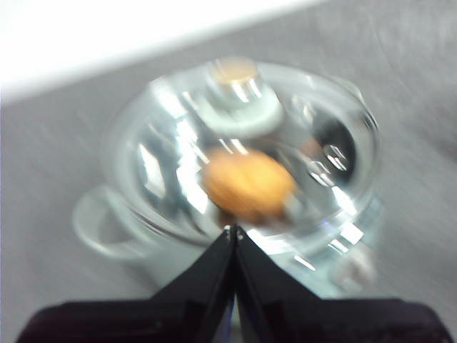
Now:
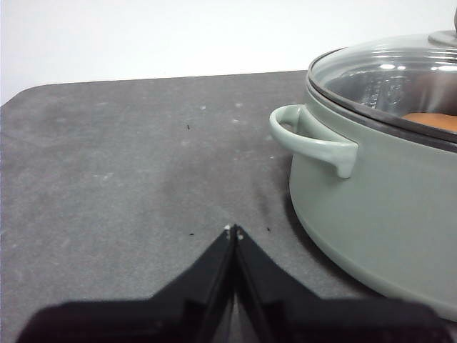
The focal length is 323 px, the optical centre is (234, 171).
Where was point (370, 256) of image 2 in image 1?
hidden
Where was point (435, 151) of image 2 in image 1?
hidden
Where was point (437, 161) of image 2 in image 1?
hidden
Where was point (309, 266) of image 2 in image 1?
hidden
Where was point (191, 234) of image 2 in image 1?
hidden
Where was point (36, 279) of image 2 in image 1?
out of view
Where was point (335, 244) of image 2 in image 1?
hidden
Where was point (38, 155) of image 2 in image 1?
out of view
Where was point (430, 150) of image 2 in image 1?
hidden
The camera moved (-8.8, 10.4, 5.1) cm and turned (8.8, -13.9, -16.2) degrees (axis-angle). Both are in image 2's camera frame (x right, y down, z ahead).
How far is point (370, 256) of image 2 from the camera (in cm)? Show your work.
Match in image 1: hidden, so can't triangulate
Depth ≈ 21.6 cm
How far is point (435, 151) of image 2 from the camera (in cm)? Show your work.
Match in image 1: hidden, so can't triangulate
Depth ≈ 16.6 cm
